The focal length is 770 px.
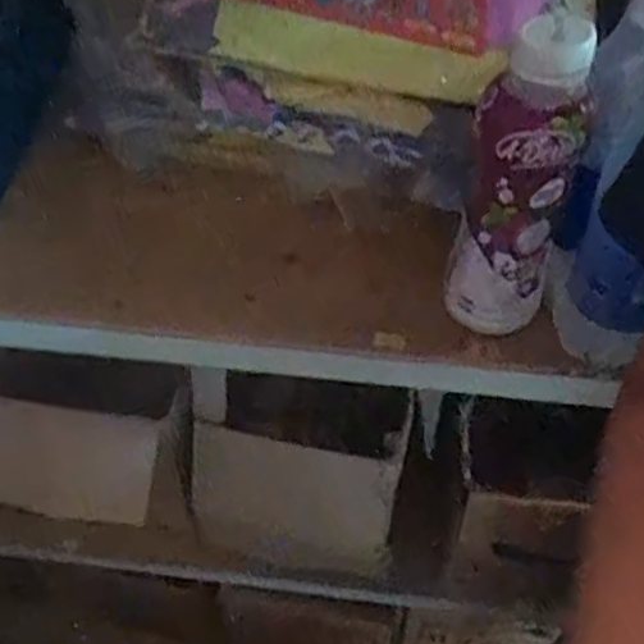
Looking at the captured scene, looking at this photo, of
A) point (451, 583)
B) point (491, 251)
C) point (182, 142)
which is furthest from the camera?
point (451, 583)

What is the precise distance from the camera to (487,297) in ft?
1.655

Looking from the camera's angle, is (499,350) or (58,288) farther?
(58,288)

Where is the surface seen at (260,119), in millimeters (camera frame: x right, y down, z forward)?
(-41, -134, 516)

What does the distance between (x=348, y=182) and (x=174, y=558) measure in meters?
0.538

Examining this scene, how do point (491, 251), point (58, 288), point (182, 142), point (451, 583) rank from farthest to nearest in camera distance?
point (451, 583) > point (58, 288) > point (182, 142) > point (491, 251)

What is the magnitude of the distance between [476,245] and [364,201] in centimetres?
9.6

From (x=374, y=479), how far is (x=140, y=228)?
0.998 feet

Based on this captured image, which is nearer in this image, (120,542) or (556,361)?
(556,361)

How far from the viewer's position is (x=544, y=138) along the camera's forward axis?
0.412m

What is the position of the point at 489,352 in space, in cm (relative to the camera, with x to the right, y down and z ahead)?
(11.3, 2.1, 52.5)

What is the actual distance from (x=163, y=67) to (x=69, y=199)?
5.89 inches

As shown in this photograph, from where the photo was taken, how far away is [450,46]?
521mm

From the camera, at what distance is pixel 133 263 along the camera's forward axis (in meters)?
0.688

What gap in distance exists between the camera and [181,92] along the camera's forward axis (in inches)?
21.86

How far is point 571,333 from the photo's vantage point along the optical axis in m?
0.507

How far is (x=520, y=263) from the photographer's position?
0.481m

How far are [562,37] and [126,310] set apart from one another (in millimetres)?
472

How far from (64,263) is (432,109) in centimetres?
34.3

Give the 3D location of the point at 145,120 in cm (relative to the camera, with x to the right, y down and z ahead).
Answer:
(-13.0, -14.8, 57.0)

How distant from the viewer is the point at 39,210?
61.7 centimetres

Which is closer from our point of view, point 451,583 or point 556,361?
point 556,361

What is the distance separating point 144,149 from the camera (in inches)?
23.13
